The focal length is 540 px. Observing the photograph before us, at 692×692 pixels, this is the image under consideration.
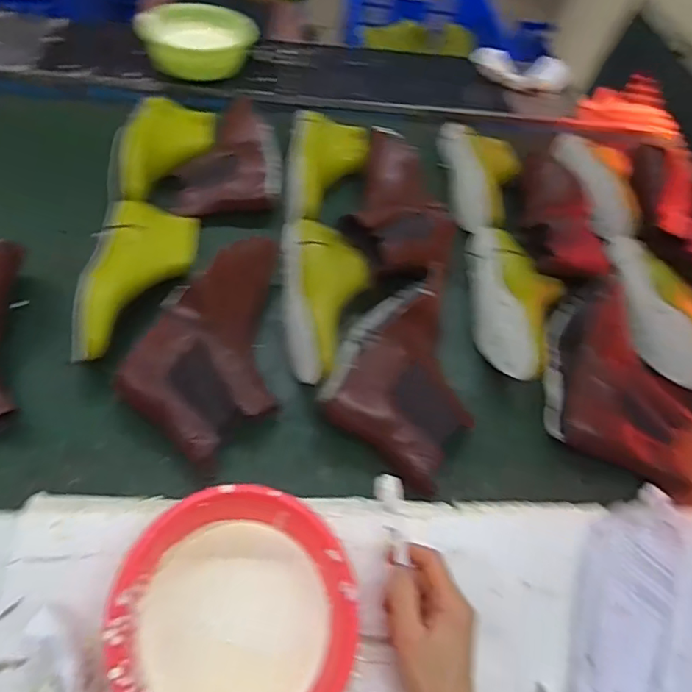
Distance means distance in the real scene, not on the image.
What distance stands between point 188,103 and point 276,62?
20.4 cm

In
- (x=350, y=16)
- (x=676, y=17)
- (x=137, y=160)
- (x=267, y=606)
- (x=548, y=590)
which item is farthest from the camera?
(x=350, y=16)

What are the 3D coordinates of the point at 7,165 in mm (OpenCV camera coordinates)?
(-665, -355, 1006)

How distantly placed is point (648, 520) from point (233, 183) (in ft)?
2.25

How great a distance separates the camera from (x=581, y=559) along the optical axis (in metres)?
0.59

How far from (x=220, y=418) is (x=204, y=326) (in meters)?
0.10

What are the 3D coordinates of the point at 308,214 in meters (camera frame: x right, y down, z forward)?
(-0.056, -0.195, 0.784)

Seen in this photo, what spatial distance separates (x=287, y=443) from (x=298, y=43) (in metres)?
0.88

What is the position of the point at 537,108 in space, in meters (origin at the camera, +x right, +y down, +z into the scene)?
(0.389, -0.486, 1.090)

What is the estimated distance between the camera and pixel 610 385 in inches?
27.53

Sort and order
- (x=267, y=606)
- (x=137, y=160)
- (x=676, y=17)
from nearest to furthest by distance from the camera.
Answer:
(x=267, y=606)
(x=137, y=160)
(x=676, y=17)

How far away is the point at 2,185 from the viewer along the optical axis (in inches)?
39.78

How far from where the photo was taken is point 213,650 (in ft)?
1.55

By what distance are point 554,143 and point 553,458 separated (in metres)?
0.52

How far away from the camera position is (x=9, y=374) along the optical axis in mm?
605

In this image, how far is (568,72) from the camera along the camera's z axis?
112.4 centimetres

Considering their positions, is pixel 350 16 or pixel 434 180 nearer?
pixel 434 180

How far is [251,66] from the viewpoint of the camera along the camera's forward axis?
1.00m

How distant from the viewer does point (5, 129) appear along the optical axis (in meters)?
0.97

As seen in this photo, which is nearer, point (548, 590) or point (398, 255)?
point (548, 590)

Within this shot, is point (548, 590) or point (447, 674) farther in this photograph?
point (548, 590)

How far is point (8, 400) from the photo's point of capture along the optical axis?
0.57m

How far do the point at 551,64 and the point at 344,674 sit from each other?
115.8 cm
